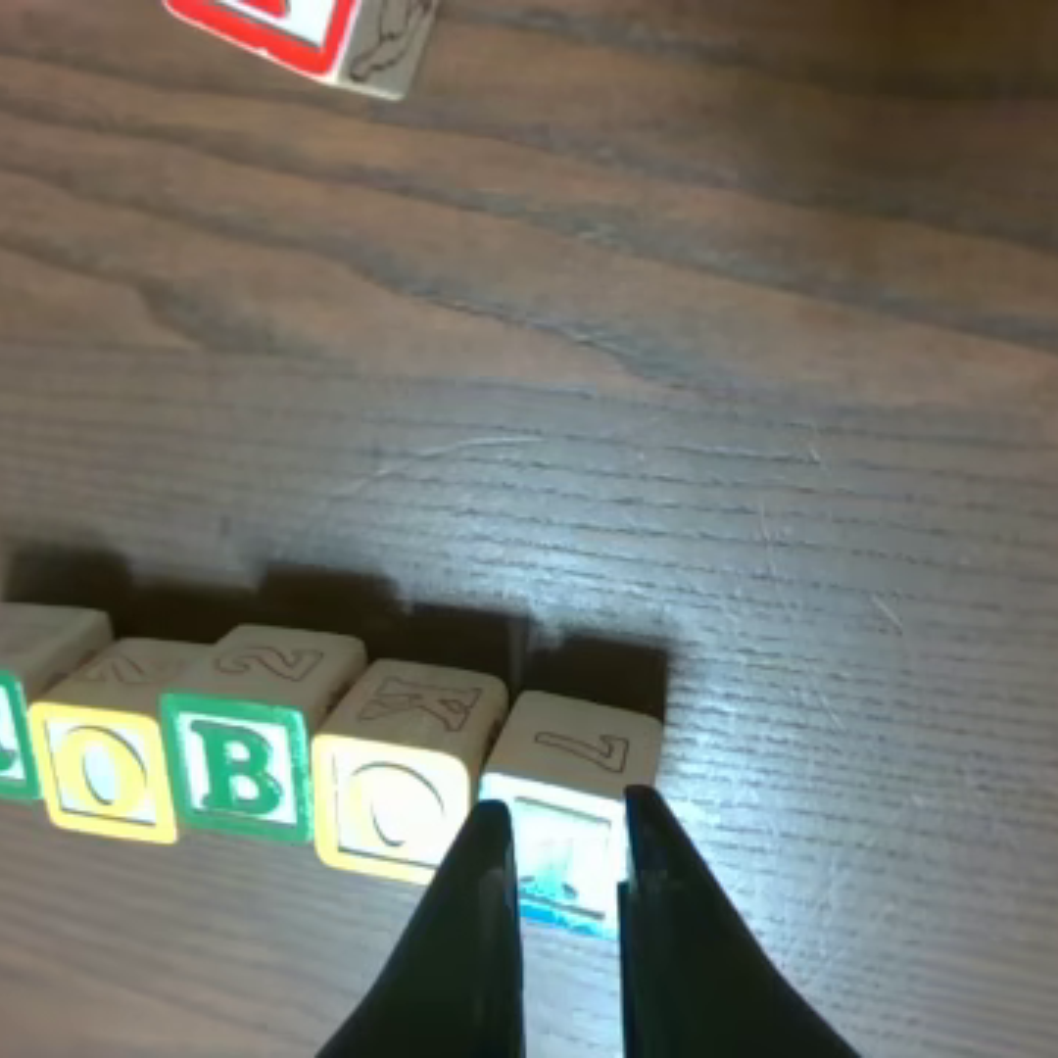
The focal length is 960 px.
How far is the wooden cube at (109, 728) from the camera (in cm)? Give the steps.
Actual size ≈ 3.8 cm
Edge pixels: (95, 831), (122, 642)
Apparent size = √((122 - 95)² + (831 - 642)²) = 191 px
Distance from the camera = focal length · actual size / apparent size = 960 · 3.8 / 191 = 19.1 cm
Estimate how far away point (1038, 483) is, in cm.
16.1
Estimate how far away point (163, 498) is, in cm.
20.1
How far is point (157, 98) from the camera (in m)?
0.17
